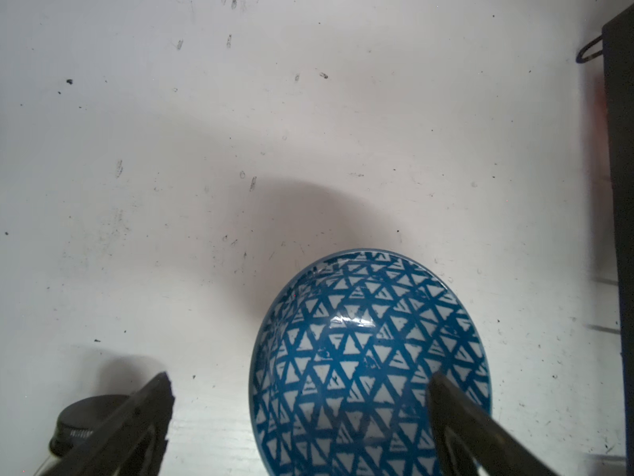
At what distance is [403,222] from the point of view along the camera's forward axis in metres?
0.225

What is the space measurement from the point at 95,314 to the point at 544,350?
34.3cm

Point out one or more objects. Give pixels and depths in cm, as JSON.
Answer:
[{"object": "white table", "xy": [207, 165], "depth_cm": 19.9}]

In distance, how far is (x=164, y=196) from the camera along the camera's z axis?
0.190 meters

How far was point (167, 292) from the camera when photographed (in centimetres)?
18.3

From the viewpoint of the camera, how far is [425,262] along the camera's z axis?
0.224m

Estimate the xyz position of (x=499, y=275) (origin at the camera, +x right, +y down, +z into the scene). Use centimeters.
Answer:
(15.0, 2.9, 23.5)

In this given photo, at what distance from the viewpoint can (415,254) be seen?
0.223m

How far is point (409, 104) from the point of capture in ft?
0.791

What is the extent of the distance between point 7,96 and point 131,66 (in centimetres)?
8.9

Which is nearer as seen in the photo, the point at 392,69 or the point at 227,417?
the point at 227,417

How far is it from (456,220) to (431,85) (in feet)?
0.384

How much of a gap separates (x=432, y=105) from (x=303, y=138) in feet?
0.400

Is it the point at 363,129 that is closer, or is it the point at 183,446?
the point at 183,446

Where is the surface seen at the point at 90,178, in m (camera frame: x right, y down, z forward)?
(-0.166, -0.040, 0.182)

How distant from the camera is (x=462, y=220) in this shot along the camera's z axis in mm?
236

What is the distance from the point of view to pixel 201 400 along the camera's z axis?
0.179 meters

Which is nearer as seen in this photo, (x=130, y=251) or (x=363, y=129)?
(x=130, y=251)
